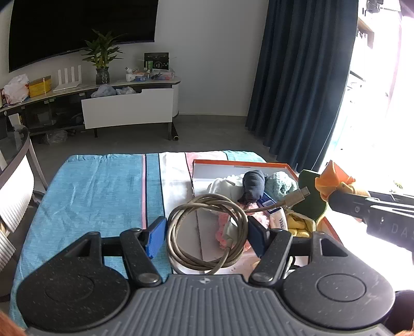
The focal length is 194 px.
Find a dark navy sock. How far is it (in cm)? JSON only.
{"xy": [254, 185], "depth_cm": 31.7}
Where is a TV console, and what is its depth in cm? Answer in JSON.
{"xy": [124, 103], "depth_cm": 100.4}
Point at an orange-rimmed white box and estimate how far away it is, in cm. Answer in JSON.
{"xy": [233, 162], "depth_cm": 40.2}
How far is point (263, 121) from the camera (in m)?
1.420
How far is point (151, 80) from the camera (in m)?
1.097
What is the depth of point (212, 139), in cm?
142.9
